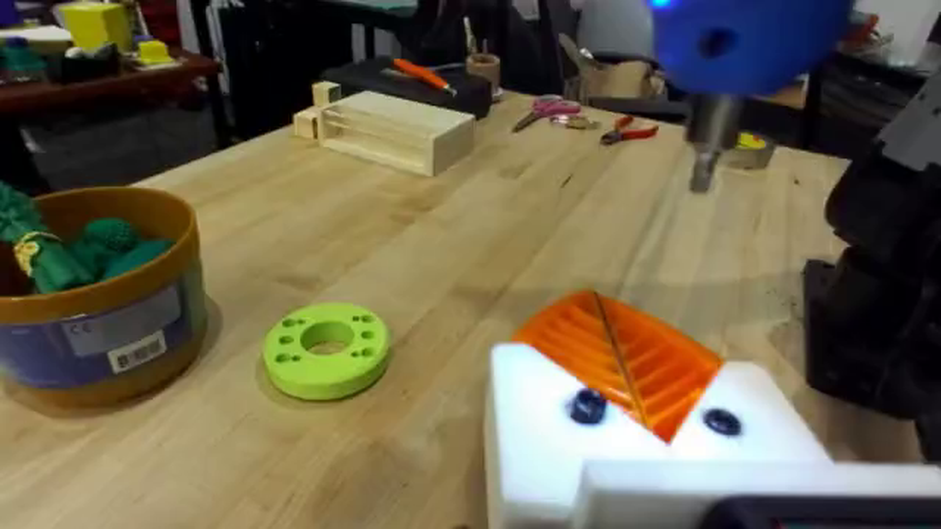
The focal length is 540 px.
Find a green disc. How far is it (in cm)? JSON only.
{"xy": [325, 354], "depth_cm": 39.4}
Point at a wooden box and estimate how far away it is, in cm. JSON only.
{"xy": [409, 134], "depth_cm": 67.5}
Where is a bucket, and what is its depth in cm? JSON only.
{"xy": [103, 338], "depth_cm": 31.1}
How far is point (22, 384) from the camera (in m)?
0.323
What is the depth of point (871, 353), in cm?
42.1
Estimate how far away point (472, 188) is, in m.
0.658
